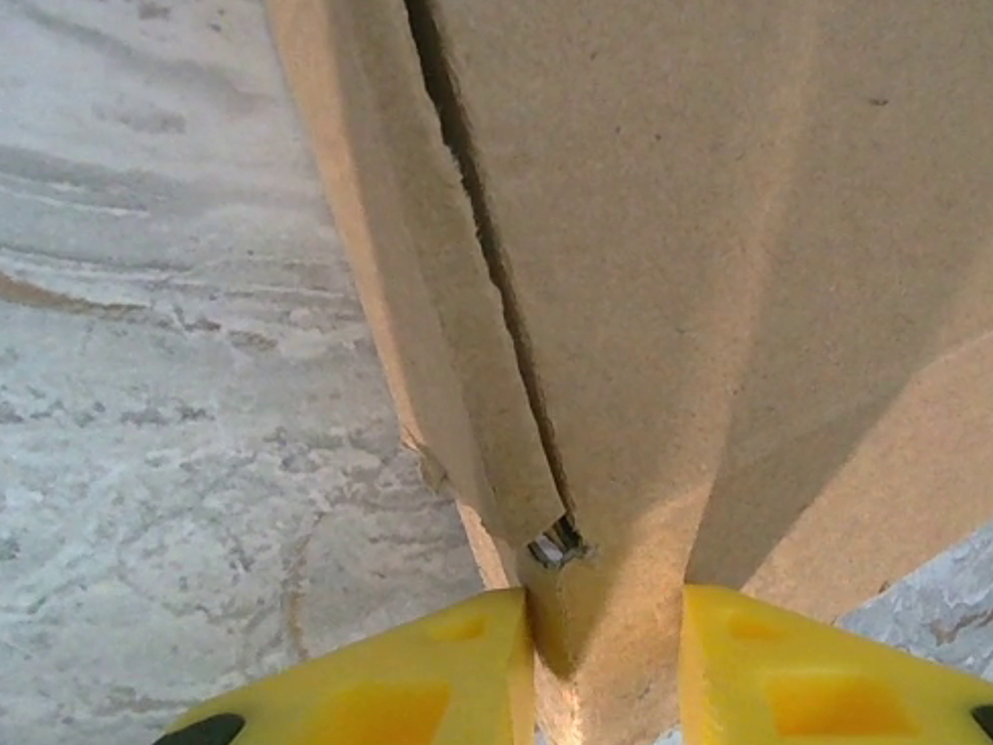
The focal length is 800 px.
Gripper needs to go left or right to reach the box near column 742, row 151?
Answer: Should be right.
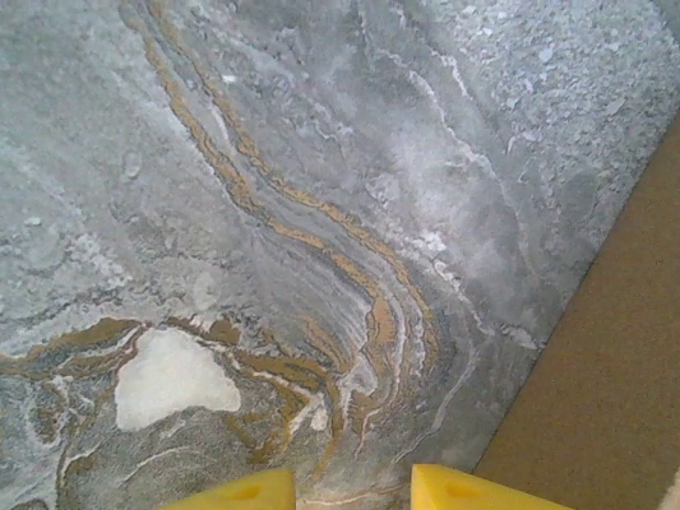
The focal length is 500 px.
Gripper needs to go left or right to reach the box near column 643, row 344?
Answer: Should be right.
